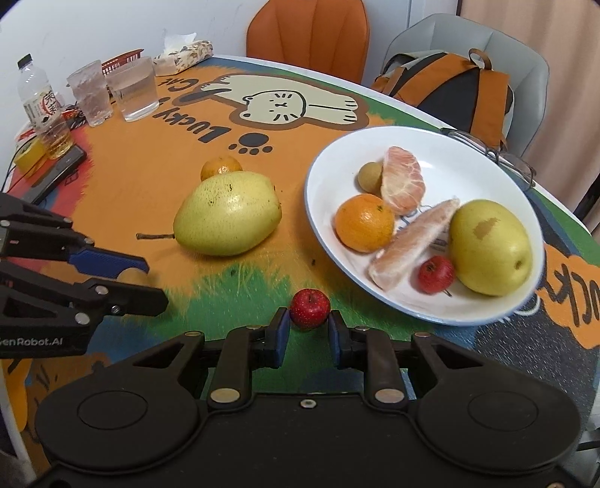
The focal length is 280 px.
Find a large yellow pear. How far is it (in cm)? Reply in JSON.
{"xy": [228, 213], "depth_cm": 17.8}
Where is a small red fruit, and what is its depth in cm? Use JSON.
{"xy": [310, 309], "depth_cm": 14.2}
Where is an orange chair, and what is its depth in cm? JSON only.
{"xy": [308, 33], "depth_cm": 84.2}
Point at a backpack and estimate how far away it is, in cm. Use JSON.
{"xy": [449, 82], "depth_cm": 49.1}
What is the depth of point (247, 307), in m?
0.190
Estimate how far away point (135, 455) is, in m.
0.032
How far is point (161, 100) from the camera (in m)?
0.421
